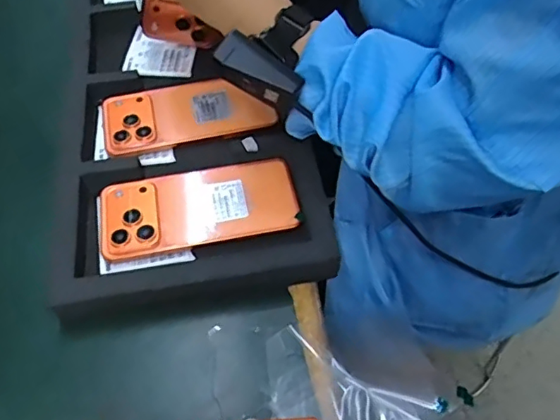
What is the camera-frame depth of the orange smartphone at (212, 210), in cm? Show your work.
Edge pixels: (100, 226), (295, 191)
Actual size across the view ~ 16.5 cm
Size in the image = sqrt((295 - 100)**2 + (226 - 191)**2) = 198 px
Focal length ~ 550 px
Depth = focal length * actual size / size in the image = 550 * 16.5 / 198 = 45.8 cm
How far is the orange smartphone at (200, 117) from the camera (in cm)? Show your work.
Edge pixels: (104, 139), (274, 108)
Actual size across the view ~ 16.1 cm
Size in the image = sqrt((274 - 104)**2 + (139 - 108)**2) = 173 px
Depth = focal length * actual size / size in the image = 550 * 16.1 / 173 = 51.2 cm
